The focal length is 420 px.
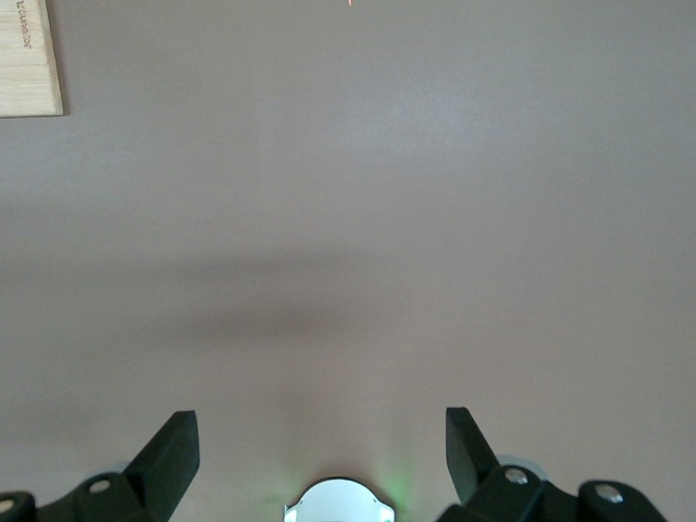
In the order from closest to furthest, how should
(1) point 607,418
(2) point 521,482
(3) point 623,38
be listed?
(2) point 521,482, (3) point 623,38, (1) point 607,418

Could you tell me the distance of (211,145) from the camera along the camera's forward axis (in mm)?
606

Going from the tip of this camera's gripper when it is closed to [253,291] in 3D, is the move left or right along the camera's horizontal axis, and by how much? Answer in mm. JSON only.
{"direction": "left", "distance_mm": 139}

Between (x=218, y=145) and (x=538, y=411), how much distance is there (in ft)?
2.139

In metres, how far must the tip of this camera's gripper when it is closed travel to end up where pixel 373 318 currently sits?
0.495

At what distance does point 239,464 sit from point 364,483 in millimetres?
216

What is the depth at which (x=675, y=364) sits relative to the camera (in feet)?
2.170

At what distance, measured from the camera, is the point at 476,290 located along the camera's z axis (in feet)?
2.111

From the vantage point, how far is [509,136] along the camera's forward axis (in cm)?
59.6

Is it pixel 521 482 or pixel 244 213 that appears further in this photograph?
pixel 244 213

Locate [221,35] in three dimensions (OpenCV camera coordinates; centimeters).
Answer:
(-17.9, -31.4, 57.6)

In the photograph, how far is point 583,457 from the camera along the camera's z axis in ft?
2.290

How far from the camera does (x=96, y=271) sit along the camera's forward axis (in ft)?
2.124

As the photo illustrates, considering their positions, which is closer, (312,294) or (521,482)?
(521,482)

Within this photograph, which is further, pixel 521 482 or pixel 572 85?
pixel 572 85

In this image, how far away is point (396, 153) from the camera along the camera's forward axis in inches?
23.78

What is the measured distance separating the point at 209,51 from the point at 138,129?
0.151m

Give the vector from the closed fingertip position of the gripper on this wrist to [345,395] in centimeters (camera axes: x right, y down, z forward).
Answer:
(0.2, 15.6, 52.0)

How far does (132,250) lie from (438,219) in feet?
1.531

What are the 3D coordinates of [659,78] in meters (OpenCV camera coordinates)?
(0.427, -0.254, 0.577)

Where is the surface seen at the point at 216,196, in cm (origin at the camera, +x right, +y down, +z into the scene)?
(-19.8, -9.8, 62.1)

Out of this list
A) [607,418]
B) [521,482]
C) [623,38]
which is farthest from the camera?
[607,418]

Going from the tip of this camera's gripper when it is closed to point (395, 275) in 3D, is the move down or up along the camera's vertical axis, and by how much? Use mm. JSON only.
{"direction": "up", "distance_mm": 40}

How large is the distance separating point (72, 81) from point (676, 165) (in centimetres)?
87.2

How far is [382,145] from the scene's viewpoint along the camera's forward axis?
0.602 meters

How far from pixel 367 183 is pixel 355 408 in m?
0.362

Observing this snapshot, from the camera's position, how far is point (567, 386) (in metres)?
0.673
